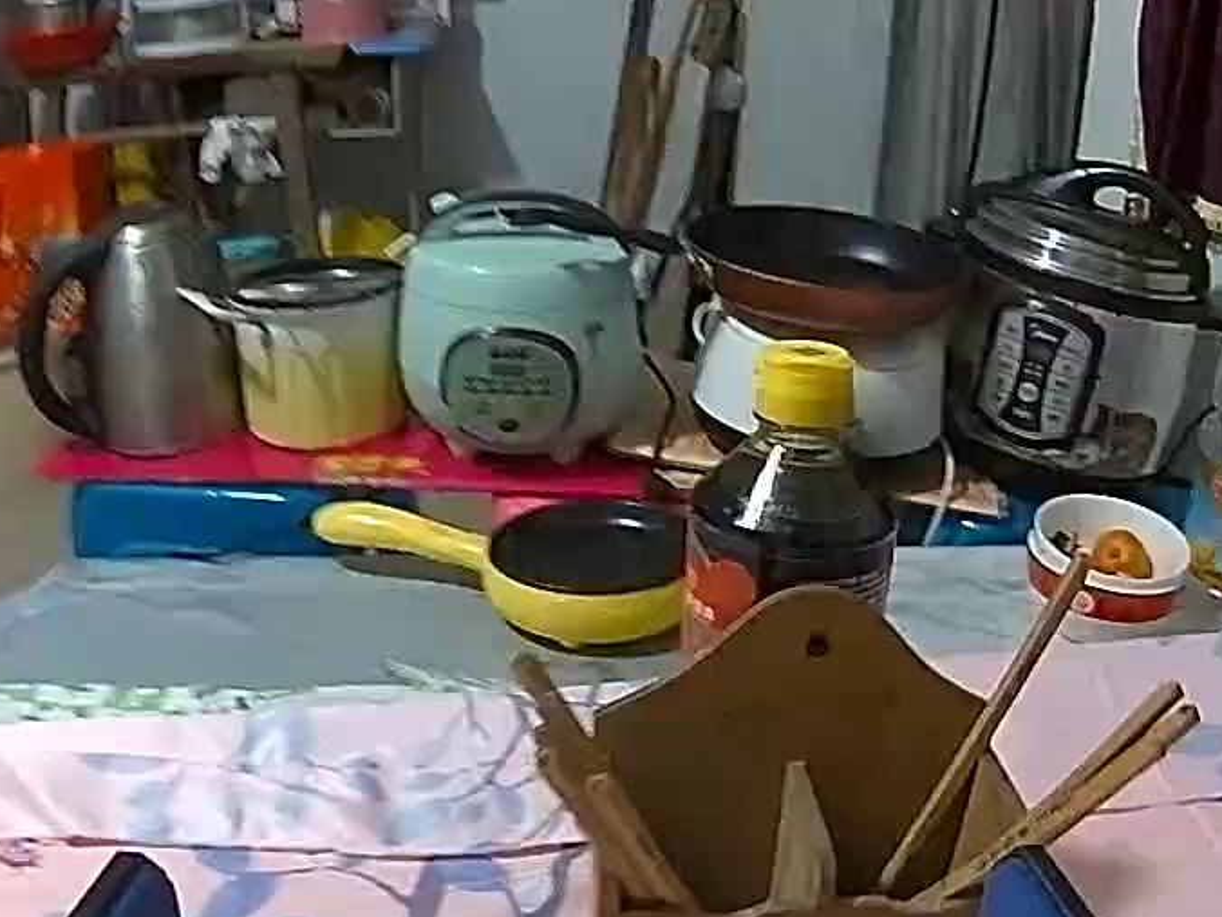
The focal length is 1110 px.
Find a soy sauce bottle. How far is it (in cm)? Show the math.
Position in the image: (783, 512)
Edge pixels: (695, 495), (884, 503)
Apparent span = sqrt((884 - 695)^2 + (503 - 495)^2) = 189 px
Real span: about 6.6 cm
Depth = focal length * real span / apparent span = 1110 * 6.6 / 189 = 38.8 cm
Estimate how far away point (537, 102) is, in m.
2.296
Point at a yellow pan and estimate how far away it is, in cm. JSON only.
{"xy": [582, 577], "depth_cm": 72.1}
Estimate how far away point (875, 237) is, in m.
1.004
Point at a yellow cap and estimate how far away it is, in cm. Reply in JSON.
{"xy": [805, 382], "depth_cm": 36.4}
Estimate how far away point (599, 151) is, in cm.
235.8
